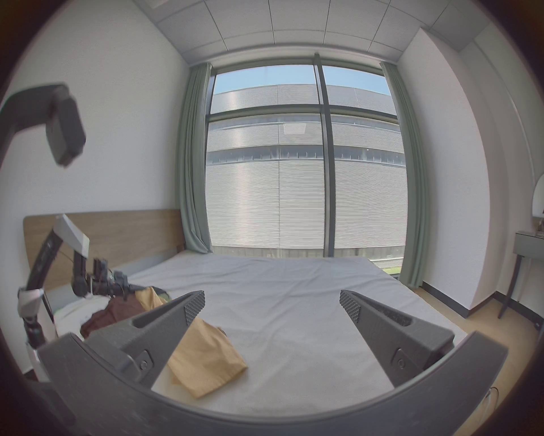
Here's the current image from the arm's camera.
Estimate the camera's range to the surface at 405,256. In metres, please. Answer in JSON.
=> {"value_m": 1.2}
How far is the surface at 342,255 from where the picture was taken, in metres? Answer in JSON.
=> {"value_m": 1.4}
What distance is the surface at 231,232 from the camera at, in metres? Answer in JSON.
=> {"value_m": 1.6}
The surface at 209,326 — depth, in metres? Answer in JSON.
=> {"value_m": 0.5}
